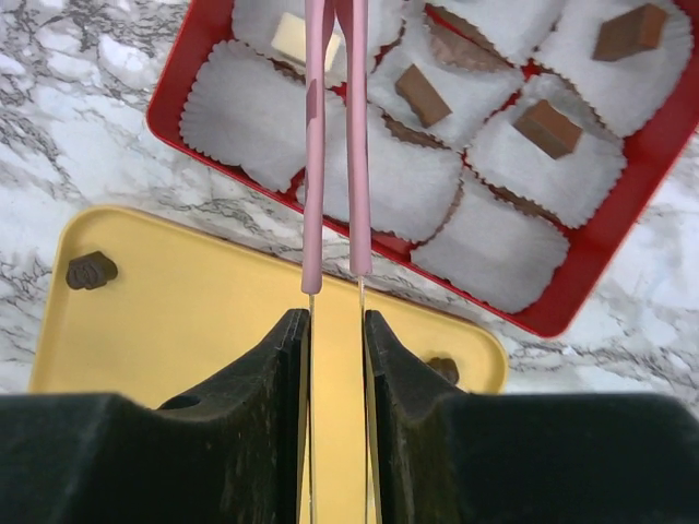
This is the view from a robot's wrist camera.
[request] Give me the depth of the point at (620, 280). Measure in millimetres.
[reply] approx. 289 millimetres
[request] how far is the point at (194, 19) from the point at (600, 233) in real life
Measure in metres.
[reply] approx. 0.245 metres
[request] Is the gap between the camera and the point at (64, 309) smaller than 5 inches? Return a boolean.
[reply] false
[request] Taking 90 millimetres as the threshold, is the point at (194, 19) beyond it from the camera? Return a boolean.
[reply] true
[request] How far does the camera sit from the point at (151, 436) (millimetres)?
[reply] approx. 42 millimetres
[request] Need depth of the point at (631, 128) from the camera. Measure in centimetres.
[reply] approx. 25.7 centimetres
